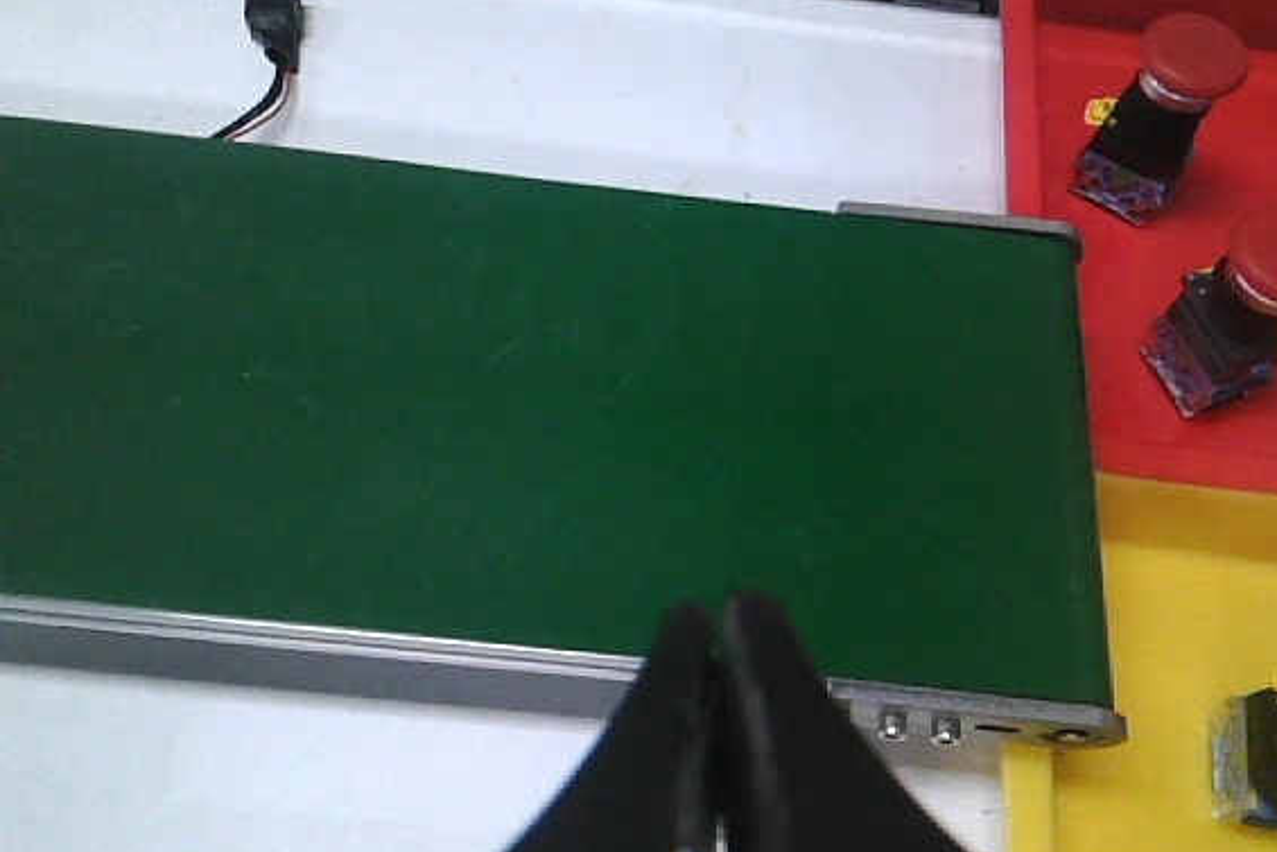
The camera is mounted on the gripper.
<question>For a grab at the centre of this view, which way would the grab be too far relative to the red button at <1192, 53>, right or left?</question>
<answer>left</answer>
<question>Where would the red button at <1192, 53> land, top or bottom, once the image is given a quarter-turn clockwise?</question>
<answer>bottom</answer>
